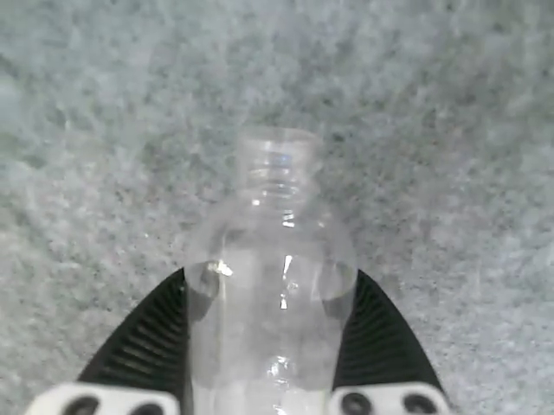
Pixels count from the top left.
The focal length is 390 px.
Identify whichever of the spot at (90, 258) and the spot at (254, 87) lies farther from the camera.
the spot at (90, 258)
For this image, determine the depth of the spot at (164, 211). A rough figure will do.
0.12 m
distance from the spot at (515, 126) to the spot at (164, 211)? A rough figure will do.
0.10 m
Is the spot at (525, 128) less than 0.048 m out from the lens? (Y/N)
N
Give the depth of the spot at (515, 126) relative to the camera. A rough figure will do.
0.10 m
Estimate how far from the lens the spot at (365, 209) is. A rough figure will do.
0.12 m
